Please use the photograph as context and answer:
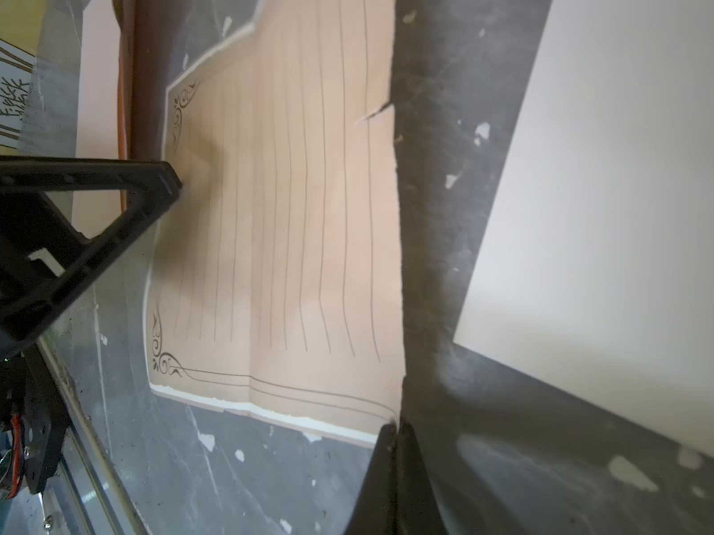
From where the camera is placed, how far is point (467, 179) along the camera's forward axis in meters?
0.095

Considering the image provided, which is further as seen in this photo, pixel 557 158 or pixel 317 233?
pixel 317 233

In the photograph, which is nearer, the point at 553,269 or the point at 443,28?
the point at 553,269

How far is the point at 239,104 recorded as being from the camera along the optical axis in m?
0.156

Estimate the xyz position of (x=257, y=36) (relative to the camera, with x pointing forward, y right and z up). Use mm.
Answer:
(150, -46, 103)

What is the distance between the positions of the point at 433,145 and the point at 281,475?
5.57 inches

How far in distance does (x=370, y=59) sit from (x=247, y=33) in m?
0.082

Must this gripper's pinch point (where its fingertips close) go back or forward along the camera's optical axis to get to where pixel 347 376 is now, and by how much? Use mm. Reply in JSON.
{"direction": "forward", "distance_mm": 21}

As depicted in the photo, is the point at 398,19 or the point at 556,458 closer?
the point at 556,458

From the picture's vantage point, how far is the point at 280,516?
134mm

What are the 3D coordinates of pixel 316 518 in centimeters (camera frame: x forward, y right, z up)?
(12.2, -1.6, -9.4)

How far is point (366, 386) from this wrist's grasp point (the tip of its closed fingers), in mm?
21

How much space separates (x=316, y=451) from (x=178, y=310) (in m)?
0.114

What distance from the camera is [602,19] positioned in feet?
0.248

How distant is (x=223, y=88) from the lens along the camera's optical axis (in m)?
0.167

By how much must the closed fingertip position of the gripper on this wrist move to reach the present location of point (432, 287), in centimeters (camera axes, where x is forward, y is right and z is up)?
(0.6, 1.5, 4.5)

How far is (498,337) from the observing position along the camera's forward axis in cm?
8.7

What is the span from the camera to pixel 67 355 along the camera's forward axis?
11.49 inches

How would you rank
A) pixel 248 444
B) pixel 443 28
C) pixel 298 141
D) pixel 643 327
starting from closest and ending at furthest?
1. pixel 643 327
2. pixel 443 28
3. pixel 298 141
4. pixel 248 444

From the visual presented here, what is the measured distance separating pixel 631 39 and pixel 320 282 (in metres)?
0.115

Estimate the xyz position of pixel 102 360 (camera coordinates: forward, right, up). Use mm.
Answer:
(252, -191, -66)

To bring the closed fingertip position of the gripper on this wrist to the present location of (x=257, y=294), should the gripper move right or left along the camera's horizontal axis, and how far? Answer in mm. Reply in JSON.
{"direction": "left", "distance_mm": 55}

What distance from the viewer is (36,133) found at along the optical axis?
0.406 m

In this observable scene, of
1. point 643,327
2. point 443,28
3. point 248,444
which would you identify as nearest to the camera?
point 643,327

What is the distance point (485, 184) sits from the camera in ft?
0.301

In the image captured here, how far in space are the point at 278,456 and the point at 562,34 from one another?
0.178m
